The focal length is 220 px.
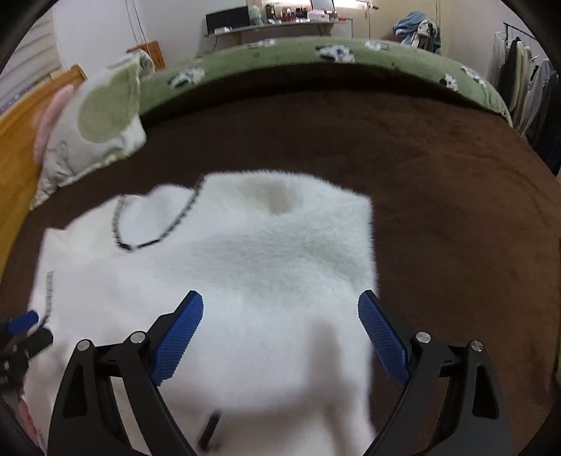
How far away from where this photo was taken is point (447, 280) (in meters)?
0.16

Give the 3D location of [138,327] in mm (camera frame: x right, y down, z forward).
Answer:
(-120, 79, 143)

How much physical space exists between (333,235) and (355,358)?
96mm

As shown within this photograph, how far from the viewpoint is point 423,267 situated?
174 millimetres

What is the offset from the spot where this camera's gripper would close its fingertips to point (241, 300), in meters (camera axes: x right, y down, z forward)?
(-0.032, 0.018, 0.042)

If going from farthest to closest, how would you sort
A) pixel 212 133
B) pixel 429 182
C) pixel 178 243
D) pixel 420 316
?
1. pixel 212 133
2. pixel 429 182
3. pixel 178 243
4. pixel 420 316

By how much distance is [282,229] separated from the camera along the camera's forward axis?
0.20 m

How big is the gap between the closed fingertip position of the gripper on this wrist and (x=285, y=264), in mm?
54

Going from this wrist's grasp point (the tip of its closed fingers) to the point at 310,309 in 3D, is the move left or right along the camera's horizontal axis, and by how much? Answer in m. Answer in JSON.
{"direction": "right", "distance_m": 0.022}

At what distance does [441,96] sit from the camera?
0.42 metres

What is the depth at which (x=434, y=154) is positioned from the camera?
28.1 centimetres

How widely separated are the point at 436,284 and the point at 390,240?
66 millimetres

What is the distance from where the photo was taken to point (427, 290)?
6.28 inches

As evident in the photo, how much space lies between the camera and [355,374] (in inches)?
4.71

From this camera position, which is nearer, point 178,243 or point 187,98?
point 178,243

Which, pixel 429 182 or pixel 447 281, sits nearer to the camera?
pixel 447 281

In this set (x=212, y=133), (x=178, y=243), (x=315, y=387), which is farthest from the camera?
(x=212, y=133)

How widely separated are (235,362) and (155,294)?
100 millimetres

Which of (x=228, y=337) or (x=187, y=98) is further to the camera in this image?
(x=187, y=98)

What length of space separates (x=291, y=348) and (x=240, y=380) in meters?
0.04

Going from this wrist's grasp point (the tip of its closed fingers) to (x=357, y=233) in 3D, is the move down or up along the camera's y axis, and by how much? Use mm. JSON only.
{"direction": "up", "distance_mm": 37}

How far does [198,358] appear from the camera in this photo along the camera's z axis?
5.47 inches

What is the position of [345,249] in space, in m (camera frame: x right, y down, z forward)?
(0.051, 0.012, 0.164)

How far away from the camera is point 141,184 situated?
32.1 centimetres

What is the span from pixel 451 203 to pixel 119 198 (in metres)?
0.49

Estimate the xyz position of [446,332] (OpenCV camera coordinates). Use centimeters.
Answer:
(14.5, 8.6, 13.2)

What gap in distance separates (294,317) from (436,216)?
0.660 ft
